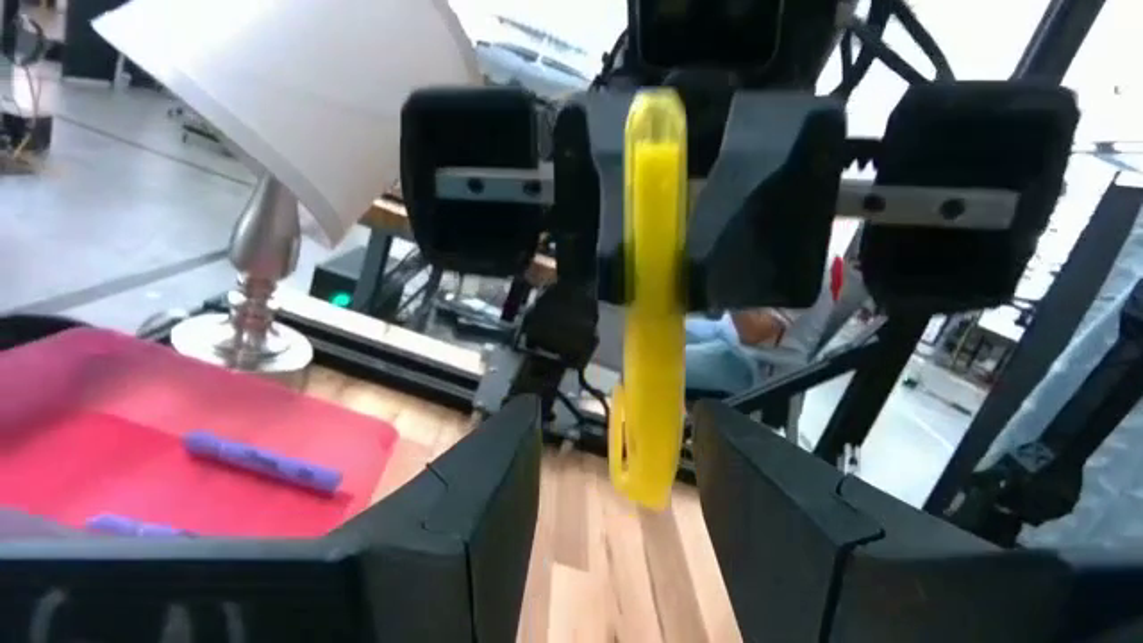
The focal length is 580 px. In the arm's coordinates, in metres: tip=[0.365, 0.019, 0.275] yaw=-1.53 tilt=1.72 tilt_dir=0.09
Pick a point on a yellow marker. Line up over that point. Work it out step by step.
Yellow marker: at (650, 284)
Going straight down, the gripper lands at: (628, 427)
Error right in the image ≈ -0.005 m (measured in the arm's xy plane; from this camera angle, the point appears right of the landing spot)
Error up in the image ≈ 0.001 m
Image right, in the arm's axes = (cos(yaw), sin(yaw)) = (cos(-1.53), sin(-1.53)) = (0.041, -0.999)
Image up, in the arm's axes = (-sin(yaw), cos(yaw)) = (0.999, 0.041)
Move = error right * image right + error up * image up = -0.005 * (0.041, -0.999) + 0.001 * (0.999, 0.041) = (0.001, 0.005) m
Target = tip + move = (0.365, 0.019) + (0.001, 0.005) = (0.366, 0.024) m
Length of the move = sqrt(0.001^2 + 0.005^2) = 0.005 m
Lined up already (within 0.02 m)? 0.005 < 0.02, so yes
